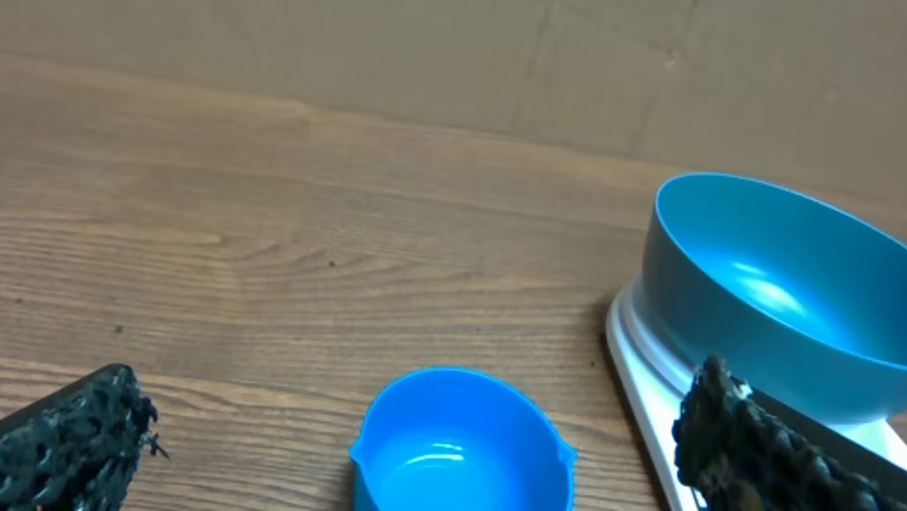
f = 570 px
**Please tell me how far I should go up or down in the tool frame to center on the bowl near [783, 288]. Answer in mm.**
147 millimeters down

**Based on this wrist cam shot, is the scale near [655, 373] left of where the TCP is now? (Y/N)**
N

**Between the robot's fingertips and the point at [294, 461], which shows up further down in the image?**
the point at [294, 461]

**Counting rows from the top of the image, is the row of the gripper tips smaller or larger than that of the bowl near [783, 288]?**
larger

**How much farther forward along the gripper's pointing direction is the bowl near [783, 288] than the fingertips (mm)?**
approx. 238 millimeters

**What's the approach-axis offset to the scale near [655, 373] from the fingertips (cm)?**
approx. 17.0 centimeters

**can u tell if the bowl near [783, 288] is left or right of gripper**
right

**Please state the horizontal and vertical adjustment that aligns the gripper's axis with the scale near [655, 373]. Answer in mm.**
129 millimeters right, then 156 millimeters down

